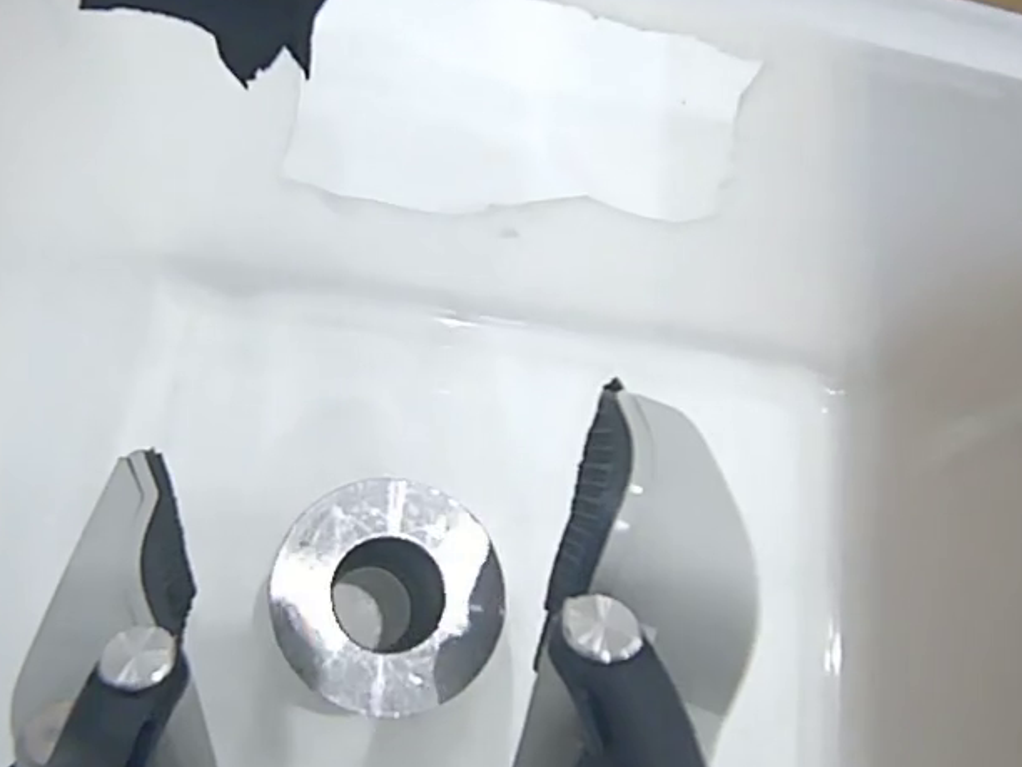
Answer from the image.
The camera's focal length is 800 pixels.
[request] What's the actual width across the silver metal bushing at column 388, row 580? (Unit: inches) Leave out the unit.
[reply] 1.5
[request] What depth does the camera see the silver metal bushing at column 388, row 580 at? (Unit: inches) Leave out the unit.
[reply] 5.5
